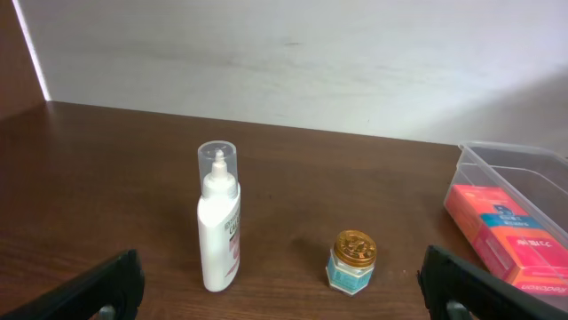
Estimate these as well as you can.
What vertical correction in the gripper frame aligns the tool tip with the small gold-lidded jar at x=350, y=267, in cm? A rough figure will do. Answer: 13 cm down
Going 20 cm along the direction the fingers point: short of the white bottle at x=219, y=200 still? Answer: No
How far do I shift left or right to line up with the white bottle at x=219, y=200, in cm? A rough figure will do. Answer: 5 cm left
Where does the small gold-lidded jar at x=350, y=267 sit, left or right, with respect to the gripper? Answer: Right
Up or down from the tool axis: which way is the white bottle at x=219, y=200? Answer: Down
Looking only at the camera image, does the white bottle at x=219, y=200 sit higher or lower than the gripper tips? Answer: Higher
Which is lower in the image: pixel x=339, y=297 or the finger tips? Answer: Pixel x=339, y=297
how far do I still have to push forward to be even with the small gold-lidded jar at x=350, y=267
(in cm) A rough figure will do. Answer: 12 cm
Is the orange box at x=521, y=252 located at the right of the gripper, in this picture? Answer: Yes
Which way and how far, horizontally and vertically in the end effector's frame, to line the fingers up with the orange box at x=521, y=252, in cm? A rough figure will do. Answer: 24 cm right, 14 cm down
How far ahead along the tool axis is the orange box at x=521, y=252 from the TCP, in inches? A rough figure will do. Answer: 6 in
